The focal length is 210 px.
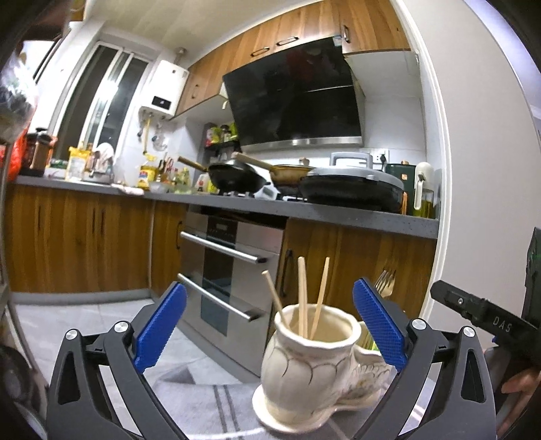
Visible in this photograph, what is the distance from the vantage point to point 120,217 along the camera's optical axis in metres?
1.078

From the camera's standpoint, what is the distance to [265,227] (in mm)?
680

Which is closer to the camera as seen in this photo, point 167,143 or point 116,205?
point 116,205

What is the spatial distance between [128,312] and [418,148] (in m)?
1.957

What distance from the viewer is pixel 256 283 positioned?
690 mm

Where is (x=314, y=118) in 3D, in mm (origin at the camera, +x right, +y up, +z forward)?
(248, 593, 1054)

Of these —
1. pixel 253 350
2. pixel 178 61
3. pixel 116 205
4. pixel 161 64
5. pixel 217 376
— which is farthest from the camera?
pixel 178 61

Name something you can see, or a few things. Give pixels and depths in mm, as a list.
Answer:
- grey stone worktop (239, 203): 718 mm
- cream ceramic two-mouthed utensil holder (314, 369): 142 mm
- steel built-in oven (230, 267): 770 mm

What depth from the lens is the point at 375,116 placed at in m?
0.961

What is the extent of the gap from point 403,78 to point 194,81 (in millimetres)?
1664

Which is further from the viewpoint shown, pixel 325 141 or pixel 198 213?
pixel 325 141

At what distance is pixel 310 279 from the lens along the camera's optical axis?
1.875 feet

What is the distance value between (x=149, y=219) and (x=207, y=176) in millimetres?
598

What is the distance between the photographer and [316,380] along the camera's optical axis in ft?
0.455

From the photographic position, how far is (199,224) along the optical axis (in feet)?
2.972

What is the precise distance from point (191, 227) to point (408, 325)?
98.8cm

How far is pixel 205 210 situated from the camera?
0.943 m

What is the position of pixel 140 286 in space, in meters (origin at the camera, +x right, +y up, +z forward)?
(-0.933, -0.453, 1.238)
